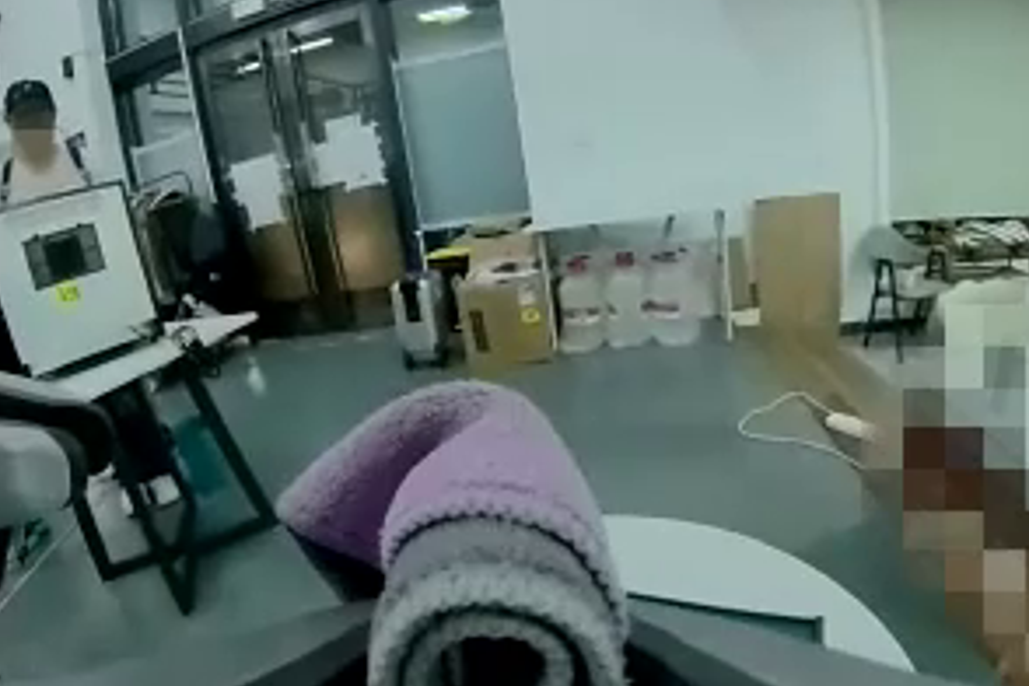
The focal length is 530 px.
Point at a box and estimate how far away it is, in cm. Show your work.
Position in the image: (502, 309)
Opposite edges: (460, 326), (549, 308)
Apparent span = sqrt((549 - 460)^2 + (326 - 308)^2) = 91 px
Actual span: about 50.4 cm
Depth = focal length * actual span / apparent span = 530 * 50.4 / 91 = 293.5 cm
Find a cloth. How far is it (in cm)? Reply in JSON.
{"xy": [502, 617], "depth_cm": 7.2}
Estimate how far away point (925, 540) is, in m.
1.31
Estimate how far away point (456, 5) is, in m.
3.23
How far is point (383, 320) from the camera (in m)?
4.01
